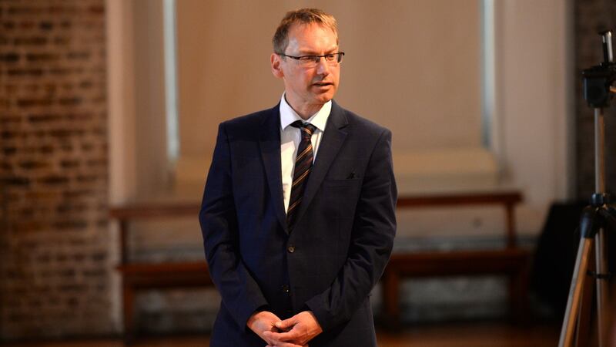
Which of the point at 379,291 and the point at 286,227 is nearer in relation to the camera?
the point at 286,227

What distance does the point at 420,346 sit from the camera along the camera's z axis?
925 cm

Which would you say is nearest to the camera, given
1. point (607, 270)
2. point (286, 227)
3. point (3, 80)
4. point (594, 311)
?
point (286, 227)

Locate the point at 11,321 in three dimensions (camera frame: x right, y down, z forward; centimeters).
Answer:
(-194, 97, 1016)

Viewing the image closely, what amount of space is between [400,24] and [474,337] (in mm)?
2468

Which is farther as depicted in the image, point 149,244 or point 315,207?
point 149,244

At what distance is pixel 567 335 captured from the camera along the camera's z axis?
4867 millimetres

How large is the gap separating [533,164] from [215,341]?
6904 mm

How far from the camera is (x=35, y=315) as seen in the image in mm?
10172

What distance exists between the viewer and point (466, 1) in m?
10.9

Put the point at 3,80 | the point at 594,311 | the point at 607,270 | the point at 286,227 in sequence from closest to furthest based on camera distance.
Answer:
the point at 286,227, the point at 607,270, the point at 594,311, the point at 3,80

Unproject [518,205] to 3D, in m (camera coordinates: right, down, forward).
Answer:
(1.46, 0.22, 10.74)

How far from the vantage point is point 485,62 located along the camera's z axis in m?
11.1

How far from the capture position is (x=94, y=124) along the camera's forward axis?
10148mm

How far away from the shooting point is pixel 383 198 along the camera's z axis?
4.12 m

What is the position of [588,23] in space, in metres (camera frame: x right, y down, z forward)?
(1.91, -1.02, 10.57)

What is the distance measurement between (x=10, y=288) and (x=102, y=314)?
63cm

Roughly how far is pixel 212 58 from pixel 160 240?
4.38 ft

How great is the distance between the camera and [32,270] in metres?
10.1

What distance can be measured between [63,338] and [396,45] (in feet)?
10.1

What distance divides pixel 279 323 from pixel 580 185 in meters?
7.14

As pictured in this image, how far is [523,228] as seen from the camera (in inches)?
418

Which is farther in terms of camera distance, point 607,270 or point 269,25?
point 269,25
